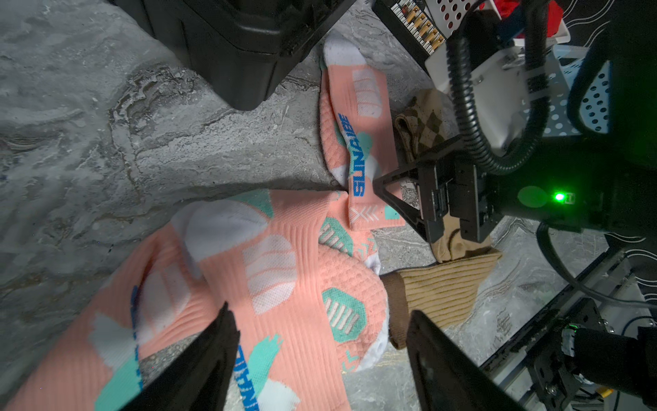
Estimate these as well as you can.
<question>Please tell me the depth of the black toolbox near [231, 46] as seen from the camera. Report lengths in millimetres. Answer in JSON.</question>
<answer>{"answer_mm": 143}</answer>
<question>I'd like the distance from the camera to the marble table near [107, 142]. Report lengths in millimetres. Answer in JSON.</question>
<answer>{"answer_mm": 188}</answer>
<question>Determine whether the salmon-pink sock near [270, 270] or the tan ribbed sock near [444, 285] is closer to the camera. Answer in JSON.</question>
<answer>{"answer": "salmon-pink sock"}</answer>
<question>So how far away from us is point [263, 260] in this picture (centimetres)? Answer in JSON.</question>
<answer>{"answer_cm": 18.7}</answer>
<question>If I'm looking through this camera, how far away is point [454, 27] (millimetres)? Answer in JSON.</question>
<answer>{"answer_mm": 371}</answer>
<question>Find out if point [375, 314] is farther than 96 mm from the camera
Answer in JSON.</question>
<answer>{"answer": true}</answer>
